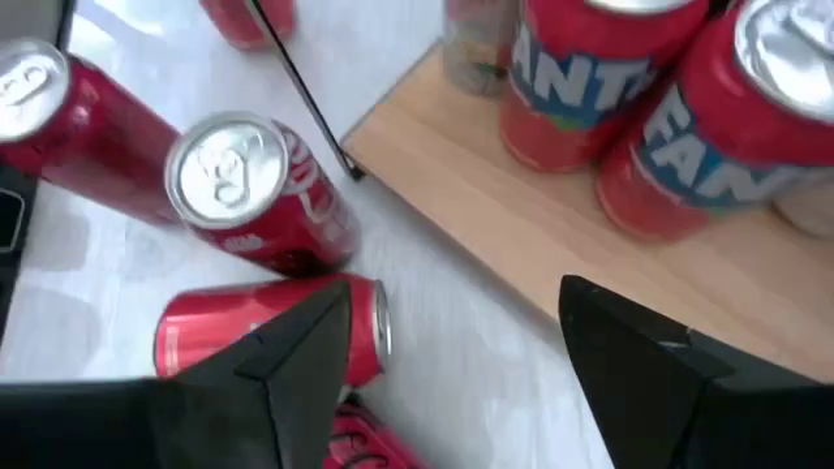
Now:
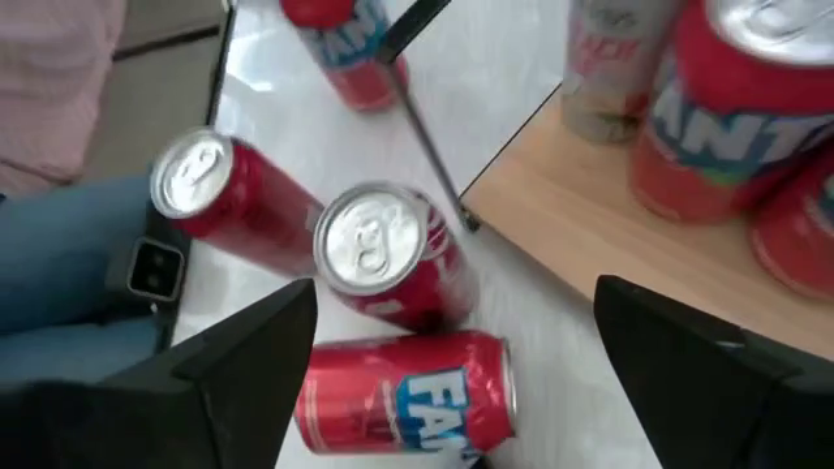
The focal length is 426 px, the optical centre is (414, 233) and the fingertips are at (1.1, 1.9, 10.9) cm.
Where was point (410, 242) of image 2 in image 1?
[271, 175]
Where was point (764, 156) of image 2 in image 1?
[597, 103]
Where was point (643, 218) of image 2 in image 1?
[509, 166]
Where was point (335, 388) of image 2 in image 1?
[200, 334]
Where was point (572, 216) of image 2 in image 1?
[448, 165]
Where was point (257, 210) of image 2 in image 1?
[103, 141]
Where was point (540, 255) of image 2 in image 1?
[416, 201]
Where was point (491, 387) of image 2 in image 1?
[362, 326]
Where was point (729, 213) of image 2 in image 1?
[578, 161]
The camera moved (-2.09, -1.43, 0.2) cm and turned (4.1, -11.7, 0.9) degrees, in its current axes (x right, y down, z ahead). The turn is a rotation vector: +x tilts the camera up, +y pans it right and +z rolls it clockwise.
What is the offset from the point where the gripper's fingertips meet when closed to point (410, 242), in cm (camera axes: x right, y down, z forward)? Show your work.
Same point in image 1: (271, 175)
Lens distortion: small
Without the rotation = (271, 175) rotated by (-4.1, 11.7, -0.9) degrees = (363, 209)
Parallax in x = 363 - 410 = -47 px
Pixels from centre = 363 - 414 = -51 px
Depth = (focal length * move right - pixels from centre * move ahead) / parallax = (426 * (-2.09) - (-51) * 0.2) / (-47) = (-890.34 - (-10.2)) / (-47) = -880.14 / (-47) = 18.7 cm
Right of the camera = (x - centre x) * depth / focal length = (410 - 414) * 18.7 / 426 = -0.2 cm
Down from the camera = (y - centre y) * depth / focal length = (242 - 233) * 18.7 / 426 = 0.4 cm
From the fingertips = (right, down, depth) - fingertips = (-0.2, 0.4, 18.7) - (1.1, 1.9, 10.9) = (-1.3, -1.5, 7.8) cm
Would the fingertips close on that exact spot? no
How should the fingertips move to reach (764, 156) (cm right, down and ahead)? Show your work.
Same point in image 1: (597, 103)
Lens distortion: small
Without the rotation = (597, 103) rotated by (-4.1, 11.7, -0.9) degrees = (704, 119)
Parallax in x = 704 - 764 = -60 px
Pixels from centre = 704 - 414 = 290 px
Depth = (focal length * move right - pixels from centre * move ahead) / parallax = (426 * (-2.09) - 290 * 0.2) / (-60) = (-890.34 - 58) / (-60) = -948.34 / (-60) = 15.8 cm
Right of the camera ≈ 13.2 cm
Down from the camera ≈ -2.9 cm
From the fingertips = (right, down, depth) - fingertips = (13.2, -2.9, 15.8) - (1.1, 1.9, 10.9) = (12.1, -4.8, 4.9) cm
Would the fingertips close on that exact spot? no
